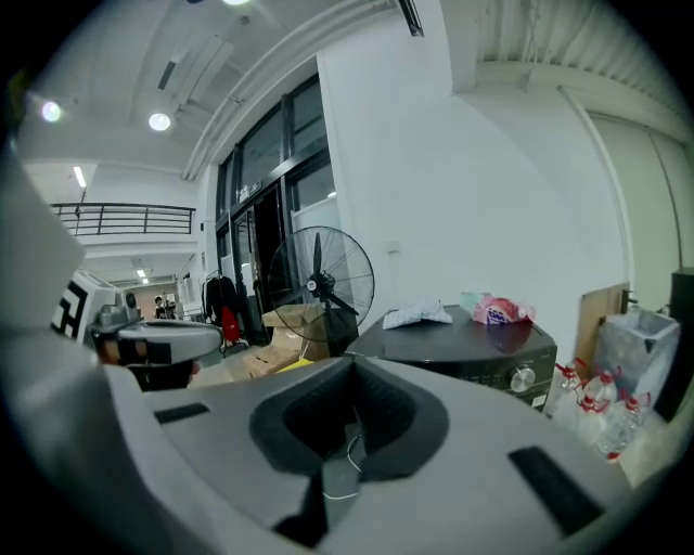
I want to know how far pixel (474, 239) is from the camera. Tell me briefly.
The depth of pixel (474, 239) is 2.9 ft.

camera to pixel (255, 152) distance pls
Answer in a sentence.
From the look of it, pixel (255, 152) is 8.6 ft from the camera.

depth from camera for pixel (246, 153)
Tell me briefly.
Pixel (246, 153) appears at a camera distance of 9.2 ft.

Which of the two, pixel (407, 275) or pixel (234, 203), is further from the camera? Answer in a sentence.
As for pixel (407, 275) and pixel (234, 203), the farther away is pixel (234, 203).

